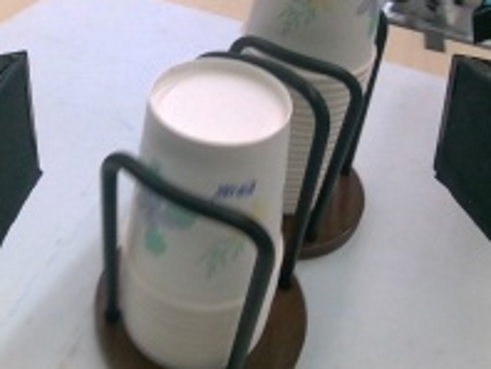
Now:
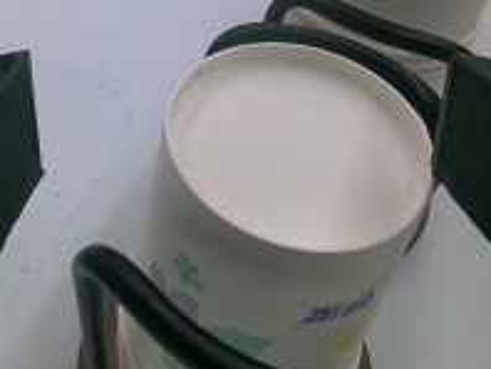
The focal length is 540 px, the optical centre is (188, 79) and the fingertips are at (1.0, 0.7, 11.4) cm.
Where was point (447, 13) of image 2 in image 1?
[337, 50]
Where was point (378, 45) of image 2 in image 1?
[295, 69]
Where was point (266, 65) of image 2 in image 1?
[211, 72]
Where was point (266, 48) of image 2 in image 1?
[212, 61]
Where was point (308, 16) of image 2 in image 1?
[254, 52]
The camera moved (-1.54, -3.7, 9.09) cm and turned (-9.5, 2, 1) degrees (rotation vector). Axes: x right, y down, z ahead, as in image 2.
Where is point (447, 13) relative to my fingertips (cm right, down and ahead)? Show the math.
Same point in image 1: (337, 50)
Lens distortion: small
With the camera's turn undone = (337, 50) rotated by (9.5, -2, -1) degrees = (319, -43)
Parallax in x = 319 - 447 = -128 px
Pixels from centre = 319 - 188 = 131 px
Depth = (focal length * move right - pixels from centre * move ahead) / parallax = (540 * (-1.54) - 131 * 9.09) / (-128) = (-831.6 - 1190.79) / (-128) = -2022.39 / (-128) = 15.8 cm
Right of the camera = (x - centre x) * depth / focal length = (447 - 188) * 15.8 / 540 = 7.6 cm
Down from the camera = (y - centre y) * depth / focal length = (13 - 79) * 15.8 / 540 = -1.9 cm
Offset = (right, down, depth) - fingertips = (7.6, -1.9, 15.8) - (1.0, 0.7, 11.4) = (6.6, -2.6, 4.4) cm
Between the fingers? no
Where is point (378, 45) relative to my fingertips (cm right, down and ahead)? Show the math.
Same point in image 1: (295, 69)
Lens distortion: small
With the camera's turn undone = (295, 69) rotated by (9.5, -2, -1) degrees = (276, -23)
Parallax in x = 276 - 378 = -102 px
Pixels from centre = 276 - 188 = 88 px
Depth = (focal length * move right - pixels from centre * move ahead) / parallax = (540 * (-1.54) - 88 * 9.09) / (-102) = (-831.6 - 799.92) / (-102) = -1631.52 / (-102) = 16.0 cm
Right of the camera = (x - centre x) * depth / focal length = (378 - 188) * 16.0 / 540 = 5.6 cm
Down from the camera = (y - centre y) * depth / focal length = (45 - 79) * 16.0 / 540 = -1.0 cm
Offset = (right, down, depth) - fingertips = (5.6, -1.0, 16.0) - (1.0, 0.7, 11.4) = (4.6, -1.7, 4.6) cm
Between the fingers? no
